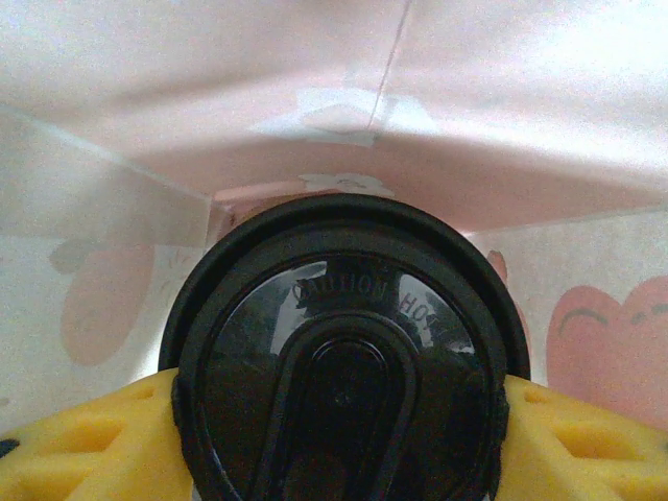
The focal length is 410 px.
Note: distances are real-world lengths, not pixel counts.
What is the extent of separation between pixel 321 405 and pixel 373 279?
28 millimetres

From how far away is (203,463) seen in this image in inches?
3.15

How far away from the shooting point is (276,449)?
7.7cm

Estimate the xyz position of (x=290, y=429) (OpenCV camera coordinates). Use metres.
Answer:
(-0.009, 0.035, 0.080)

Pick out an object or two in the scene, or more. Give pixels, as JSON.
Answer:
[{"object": "paper bag", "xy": [501, 94]}]

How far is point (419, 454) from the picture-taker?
3.19 inches

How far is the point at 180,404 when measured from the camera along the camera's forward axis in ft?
0.276

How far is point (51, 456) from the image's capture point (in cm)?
6.0

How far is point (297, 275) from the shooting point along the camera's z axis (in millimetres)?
83

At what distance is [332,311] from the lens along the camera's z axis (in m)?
0.083

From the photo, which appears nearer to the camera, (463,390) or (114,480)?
(114,480)

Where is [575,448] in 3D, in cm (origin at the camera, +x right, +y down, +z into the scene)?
(3.6, 3.0, 6.0)

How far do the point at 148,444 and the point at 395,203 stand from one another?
0.066m

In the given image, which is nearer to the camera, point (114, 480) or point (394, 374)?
point (114, 480)

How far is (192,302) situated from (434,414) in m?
0.058

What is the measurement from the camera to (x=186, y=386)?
0.085 metres
